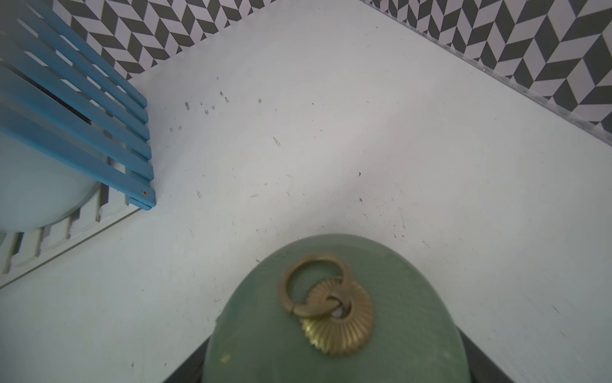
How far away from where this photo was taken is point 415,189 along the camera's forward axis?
7.53 inches

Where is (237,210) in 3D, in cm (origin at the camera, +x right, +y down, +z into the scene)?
(-8.3, 1.0, 21.3)

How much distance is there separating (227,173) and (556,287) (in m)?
0.289

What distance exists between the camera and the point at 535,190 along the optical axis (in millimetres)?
175

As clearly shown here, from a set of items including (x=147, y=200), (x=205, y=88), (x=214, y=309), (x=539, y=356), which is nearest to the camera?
(x=539, y=356)

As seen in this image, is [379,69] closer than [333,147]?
No

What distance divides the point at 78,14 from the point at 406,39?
0.471 m

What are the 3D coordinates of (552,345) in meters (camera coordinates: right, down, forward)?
(0.142, 0.083, 0.130)

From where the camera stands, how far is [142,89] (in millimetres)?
350

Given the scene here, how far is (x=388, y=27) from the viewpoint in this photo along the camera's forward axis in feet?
1.036

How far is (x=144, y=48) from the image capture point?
371mm

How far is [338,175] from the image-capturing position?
0.691 ft

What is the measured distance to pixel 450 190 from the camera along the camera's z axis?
0.186 meters

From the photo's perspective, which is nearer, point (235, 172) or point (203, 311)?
point (203, 311)

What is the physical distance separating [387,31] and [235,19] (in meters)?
0.295

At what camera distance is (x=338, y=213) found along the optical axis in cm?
19.3

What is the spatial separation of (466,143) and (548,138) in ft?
0.226
